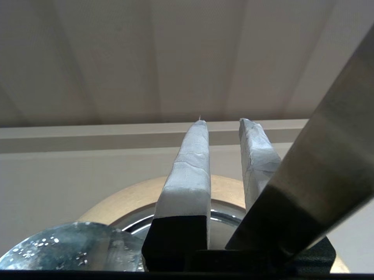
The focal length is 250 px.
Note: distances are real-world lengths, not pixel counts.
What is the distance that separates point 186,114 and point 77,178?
145mm

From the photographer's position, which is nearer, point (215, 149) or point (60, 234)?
point (60, 234)

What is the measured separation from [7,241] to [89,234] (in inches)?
4.96

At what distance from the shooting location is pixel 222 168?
299mm

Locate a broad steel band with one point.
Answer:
(346, 147)

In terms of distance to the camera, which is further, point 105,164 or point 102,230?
point 105,164

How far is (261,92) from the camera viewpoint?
27.9cm

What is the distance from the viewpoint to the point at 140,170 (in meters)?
0.299

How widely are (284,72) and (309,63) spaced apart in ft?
0.081

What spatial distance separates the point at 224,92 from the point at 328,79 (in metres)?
0.113

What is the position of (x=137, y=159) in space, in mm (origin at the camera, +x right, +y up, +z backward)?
(-58, -23, -309)

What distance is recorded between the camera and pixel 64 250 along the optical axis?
0.596 ft

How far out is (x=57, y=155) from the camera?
1.030 feet

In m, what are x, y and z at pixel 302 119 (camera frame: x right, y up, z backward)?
(0.146, 0.026, -0.314)

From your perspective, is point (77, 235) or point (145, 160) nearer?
point (77, 235)

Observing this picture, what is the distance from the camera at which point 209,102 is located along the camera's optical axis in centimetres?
29.1

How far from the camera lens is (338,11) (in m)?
0.213

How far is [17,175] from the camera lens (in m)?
0.301
